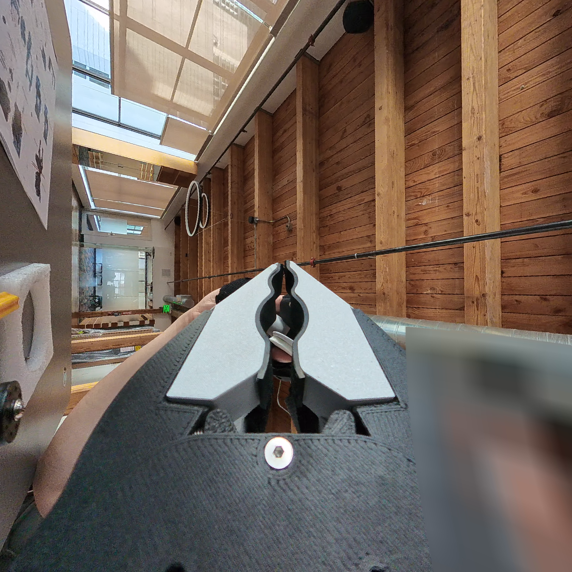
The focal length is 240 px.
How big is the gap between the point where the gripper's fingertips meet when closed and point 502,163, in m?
2.45

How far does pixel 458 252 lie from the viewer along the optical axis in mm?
1979

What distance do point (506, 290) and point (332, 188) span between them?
2170 millimetres

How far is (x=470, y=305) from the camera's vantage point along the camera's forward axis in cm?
167.0

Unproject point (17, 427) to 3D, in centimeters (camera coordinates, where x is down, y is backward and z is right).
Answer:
(8.2, -13.9, -15.6)

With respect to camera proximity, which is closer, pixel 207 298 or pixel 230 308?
pixel 230 308

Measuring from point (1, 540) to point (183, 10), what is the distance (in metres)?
4.58

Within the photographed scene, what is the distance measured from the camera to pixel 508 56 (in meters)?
1.75

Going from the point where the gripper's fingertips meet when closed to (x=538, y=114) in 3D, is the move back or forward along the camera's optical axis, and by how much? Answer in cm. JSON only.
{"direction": "forward", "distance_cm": 147.0}

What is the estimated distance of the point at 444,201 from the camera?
208.1cm

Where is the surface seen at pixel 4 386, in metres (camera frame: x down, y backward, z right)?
(0.056, -0.133, -0.156)

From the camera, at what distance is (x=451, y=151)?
6.690 feet

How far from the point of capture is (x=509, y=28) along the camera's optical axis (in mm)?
1743

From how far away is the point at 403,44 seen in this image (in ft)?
7.82

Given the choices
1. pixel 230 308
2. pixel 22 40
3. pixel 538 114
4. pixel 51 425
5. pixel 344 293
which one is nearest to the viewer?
pixel 230 308

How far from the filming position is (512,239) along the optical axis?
172.6 cm

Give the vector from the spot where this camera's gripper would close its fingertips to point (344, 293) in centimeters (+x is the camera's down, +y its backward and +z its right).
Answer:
(10.1, -281.8, 72.9)

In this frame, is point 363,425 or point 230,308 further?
point 230,308

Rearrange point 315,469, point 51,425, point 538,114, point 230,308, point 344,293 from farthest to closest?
point 344,293
point 538,114
point 51,425
point 230,308
point 315,469

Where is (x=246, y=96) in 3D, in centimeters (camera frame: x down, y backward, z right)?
(-312.9, -395.4, -64.5)

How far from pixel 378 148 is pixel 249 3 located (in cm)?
244.9

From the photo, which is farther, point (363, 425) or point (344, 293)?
point (344, 293)

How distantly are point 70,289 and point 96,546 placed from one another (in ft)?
2.00

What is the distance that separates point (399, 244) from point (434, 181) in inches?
24.11

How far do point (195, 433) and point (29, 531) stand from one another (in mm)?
2622

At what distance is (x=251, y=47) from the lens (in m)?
3.29

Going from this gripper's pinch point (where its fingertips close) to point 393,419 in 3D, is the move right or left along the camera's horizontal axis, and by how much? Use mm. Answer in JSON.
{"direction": "right", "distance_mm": 27}
